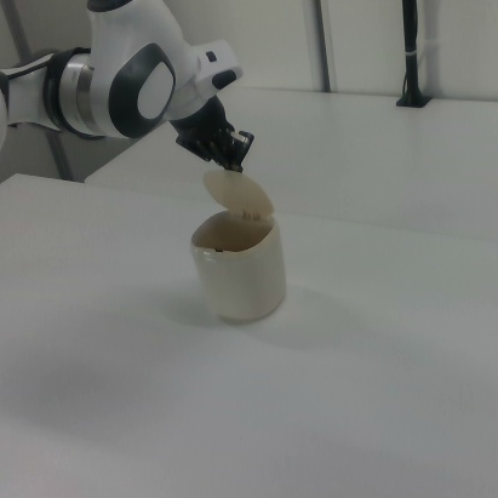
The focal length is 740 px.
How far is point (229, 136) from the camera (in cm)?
104.3
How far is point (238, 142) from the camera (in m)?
1.058
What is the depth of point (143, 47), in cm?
86.2
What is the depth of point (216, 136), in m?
1.051
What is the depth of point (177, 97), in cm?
94.8
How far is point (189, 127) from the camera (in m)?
1.005
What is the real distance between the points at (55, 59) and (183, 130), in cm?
19.4
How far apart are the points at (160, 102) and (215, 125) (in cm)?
14.8
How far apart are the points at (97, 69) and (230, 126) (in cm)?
24.3
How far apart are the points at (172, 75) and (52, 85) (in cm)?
14.1
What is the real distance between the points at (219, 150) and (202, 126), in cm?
7.2
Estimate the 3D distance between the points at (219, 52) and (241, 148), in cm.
14.0
